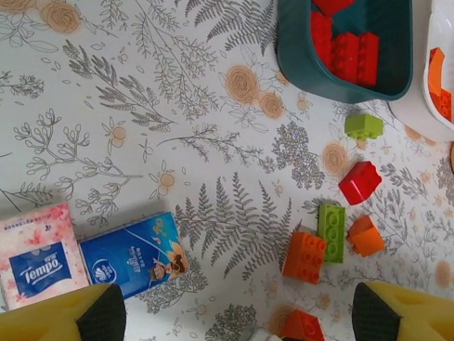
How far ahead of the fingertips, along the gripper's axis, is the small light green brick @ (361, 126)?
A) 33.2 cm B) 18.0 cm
A
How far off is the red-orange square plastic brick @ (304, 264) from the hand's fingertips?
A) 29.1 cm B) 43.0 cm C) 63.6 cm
A
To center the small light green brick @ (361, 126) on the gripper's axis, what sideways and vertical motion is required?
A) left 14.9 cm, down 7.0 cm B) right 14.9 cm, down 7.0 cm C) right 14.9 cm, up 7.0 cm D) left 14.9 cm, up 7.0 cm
B
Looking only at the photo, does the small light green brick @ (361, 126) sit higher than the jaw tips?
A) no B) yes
B
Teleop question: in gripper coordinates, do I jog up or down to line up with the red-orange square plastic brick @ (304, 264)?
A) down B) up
A
